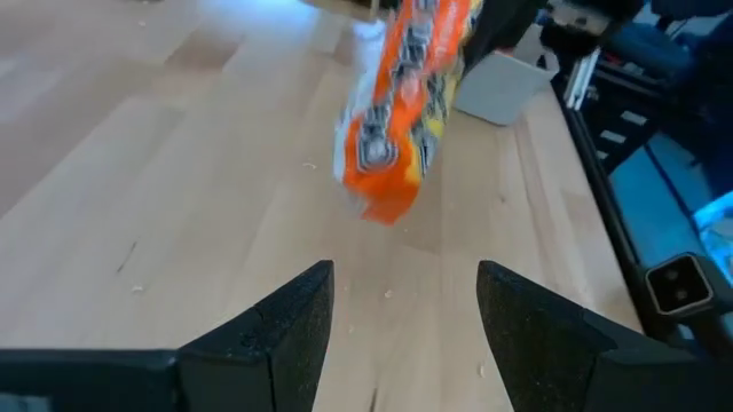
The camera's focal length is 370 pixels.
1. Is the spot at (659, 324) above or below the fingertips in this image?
Below
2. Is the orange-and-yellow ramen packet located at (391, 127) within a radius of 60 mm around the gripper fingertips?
Nope
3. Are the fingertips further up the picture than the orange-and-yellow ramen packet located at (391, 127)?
Nope
